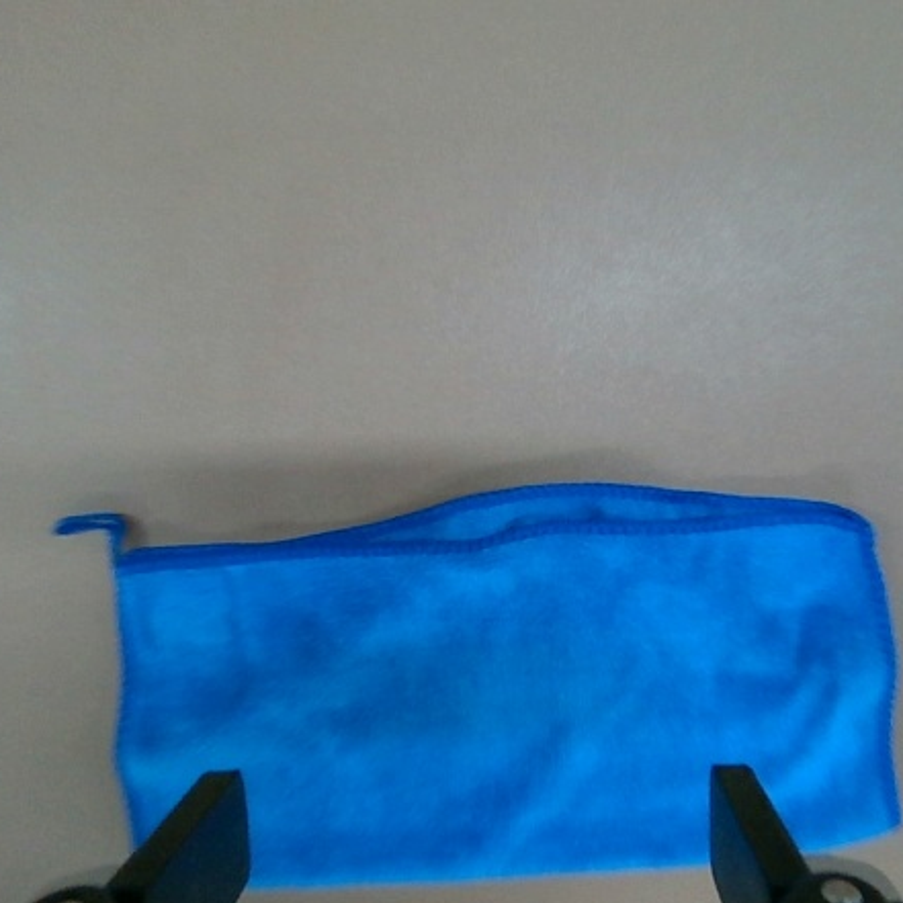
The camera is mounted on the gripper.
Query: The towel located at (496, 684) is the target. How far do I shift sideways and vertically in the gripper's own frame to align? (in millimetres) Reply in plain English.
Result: To center the towel located at (496, 684) on the tool axis, the gripper moves 1 mm to the left and 29 mm down.
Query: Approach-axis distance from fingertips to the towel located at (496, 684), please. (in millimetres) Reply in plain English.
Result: Projected onto the approach axis, the distance from the fingertips to the towel located at (496, 684) comes to 136 mm.
